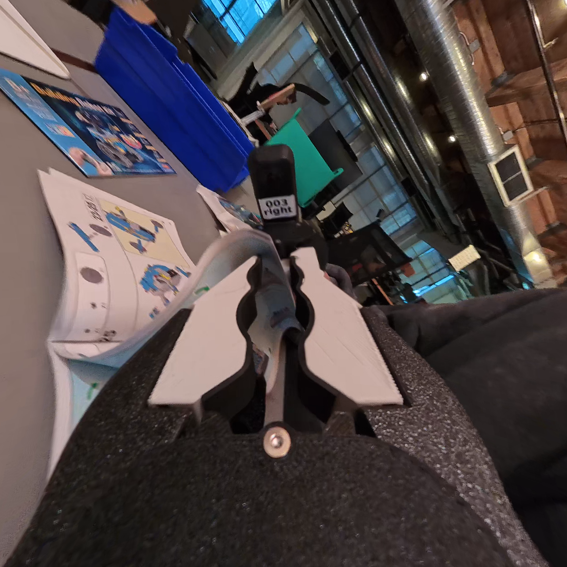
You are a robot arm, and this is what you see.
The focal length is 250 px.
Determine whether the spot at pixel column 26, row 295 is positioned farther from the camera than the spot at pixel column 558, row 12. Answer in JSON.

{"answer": false}

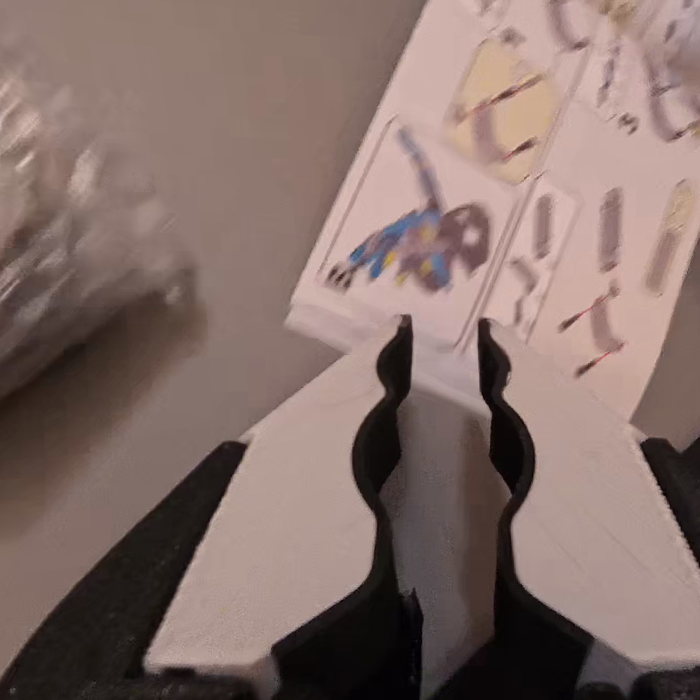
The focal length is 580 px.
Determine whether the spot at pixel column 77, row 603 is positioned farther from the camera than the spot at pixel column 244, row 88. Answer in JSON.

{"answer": false}

